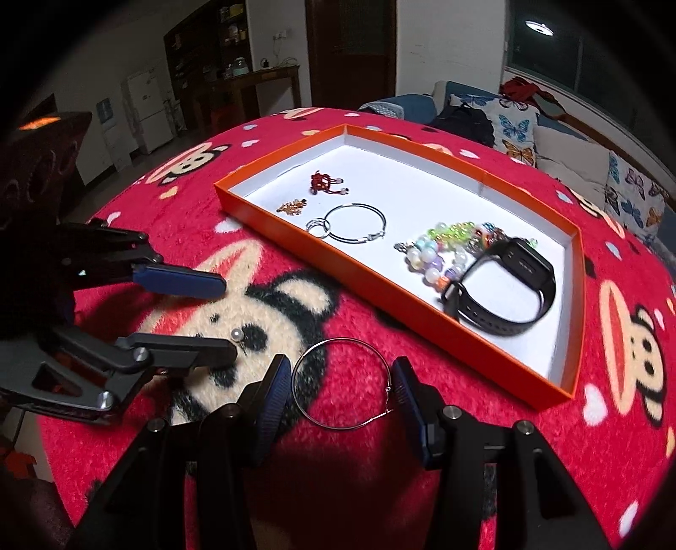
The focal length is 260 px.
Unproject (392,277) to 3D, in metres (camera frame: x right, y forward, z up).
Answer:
(0.034, 0.166, 0.010)

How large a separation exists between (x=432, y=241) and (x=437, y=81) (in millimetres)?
1898

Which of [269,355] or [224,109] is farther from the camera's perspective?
[224,109]

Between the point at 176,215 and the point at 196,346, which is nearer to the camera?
the point at 196,346

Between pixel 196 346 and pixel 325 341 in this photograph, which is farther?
pixel 325 341

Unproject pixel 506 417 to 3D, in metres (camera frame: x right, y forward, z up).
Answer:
(0.091, 0.108, -0.068)

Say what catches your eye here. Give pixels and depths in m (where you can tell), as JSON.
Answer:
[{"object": "bead bracelet", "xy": [444, 254]}, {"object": "pearl earring", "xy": [237, 335], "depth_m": 0.139}, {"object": "hoop earring", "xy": [357, 222]}, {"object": "orange tray", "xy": [372, 277], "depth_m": 0.132}, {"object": "loose silver hoop", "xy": [342, 385]}, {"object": "black watch", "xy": [507, 287], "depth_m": 0.159}]

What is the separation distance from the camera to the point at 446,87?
4.007 ft

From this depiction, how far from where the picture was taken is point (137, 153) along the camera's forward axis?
286.9cm

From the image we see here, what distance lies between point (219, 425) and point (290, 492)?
55 millimetres

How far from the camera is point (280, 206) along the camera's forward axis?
0.708 ft

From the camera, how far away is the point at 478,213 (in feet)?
0.69

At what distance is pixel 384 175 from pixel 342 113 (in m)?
0.33

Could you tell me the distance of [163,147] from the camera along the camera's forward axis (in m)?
2.92

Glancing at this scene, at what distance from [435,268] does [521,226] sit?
0.13 metres

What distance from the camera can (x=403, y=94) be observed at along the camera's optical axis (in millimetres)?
1535

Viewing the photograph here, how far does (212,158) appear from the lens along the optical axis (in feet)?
1.09

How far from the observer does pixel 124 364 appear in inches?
2.93
